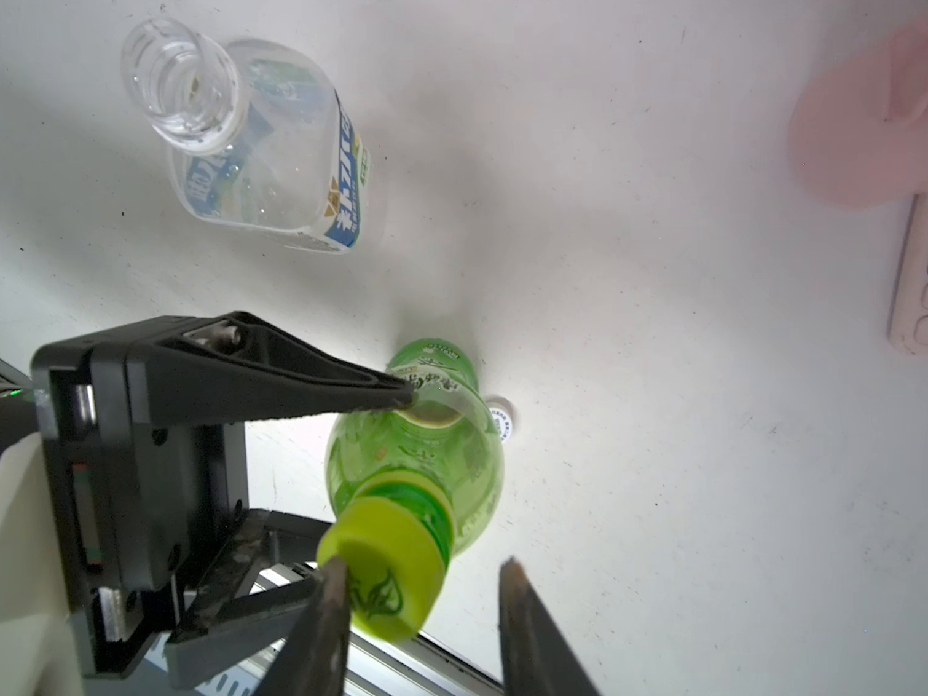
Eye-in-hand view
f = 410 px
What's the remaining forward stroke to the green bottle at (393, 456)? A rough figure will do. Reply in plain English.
The forward offset of the green bottle at (393, 456) from the gripper's fingertips along the gripper's pointing direction is 4 centimeters.
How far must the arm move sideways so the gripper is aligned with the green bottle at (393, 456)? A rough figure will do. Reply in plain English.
I need to move sideways to line up with the green bottle at (393, 456), and the move is 1 centimeter to the left.
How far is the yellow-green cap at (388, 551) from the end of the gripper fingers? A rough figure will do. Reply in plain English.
Distance from the claw tips to the yellow-green cap at (388, 551) is estimated at 1 centimeter.
